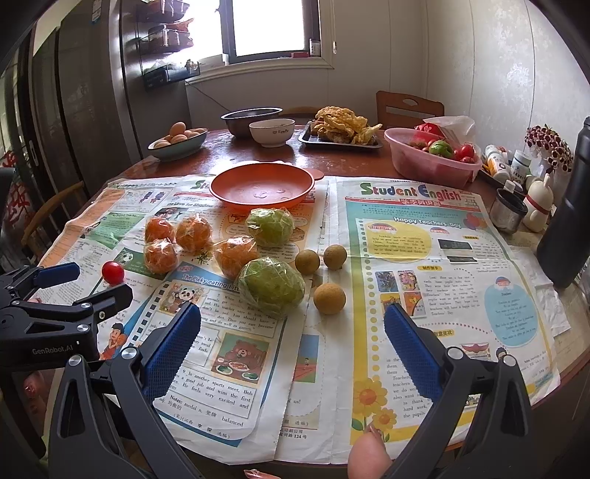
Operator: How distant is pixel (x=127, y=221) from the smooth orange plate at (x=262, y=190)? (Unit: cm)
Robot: 24.2
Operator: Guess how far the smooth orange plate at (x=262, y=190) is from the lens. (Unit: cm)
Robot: 34.3
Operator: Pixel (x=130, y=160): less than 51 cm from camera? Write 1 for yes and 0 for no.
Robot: 0
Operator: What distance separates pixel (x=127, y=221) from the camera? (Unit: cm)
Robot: 31.1
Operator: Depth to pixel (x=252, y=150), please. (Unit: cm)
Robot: 52.0
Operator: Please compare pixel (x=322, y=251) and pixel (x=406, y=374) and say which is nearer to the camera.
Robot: pixel (x=406, y=374)
